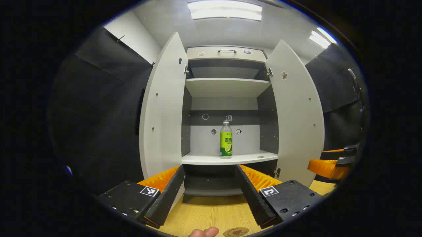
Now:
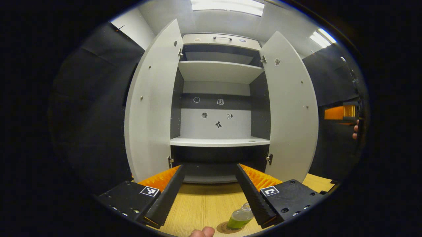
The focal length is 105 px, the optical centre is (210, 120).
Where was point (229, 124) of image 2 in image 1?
[238, 140]
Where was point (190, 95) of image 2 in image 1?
[199, 113]
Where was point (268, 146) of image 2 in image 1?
[276, 161]
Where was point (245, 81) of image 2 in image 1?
[252, 95]
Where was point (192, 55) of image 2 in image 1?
[198, 71]
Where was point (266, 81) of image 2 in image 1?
[273, 96]
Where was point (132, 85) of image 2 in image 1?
[141, 115]
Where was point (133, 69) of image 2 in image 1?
[140, 84]
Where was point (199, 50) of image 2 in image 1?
[205, 65]
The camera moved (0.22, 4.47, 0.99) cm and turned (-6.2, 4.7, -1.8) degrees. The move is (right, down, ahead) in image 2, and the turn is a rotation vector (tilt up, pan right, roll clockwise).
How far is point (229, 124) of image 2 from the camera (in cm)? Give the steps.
Match in image 1: (238, 140)
Lens distortion: small
Corrected for the turn = (238, 140) rotated by (6.2, -4.7, 1.8) degrees = (228, 129)
Disparity in y = 129 - 124 = 5 px, too small to triangulate
Depth by eye: about 68.5 cm
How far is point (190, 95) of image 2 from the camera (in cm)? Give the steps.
Match in image 1: (199, 113)
Lens distortion: small
Corrected for the turn = (199, 113) rotated by (6.2, -4.7, 1.8) degrees = (190, 101)
Disparity in y = 101 - 95 = 6 px, too small to triangulate
Depth by eye: about 66.0 cm
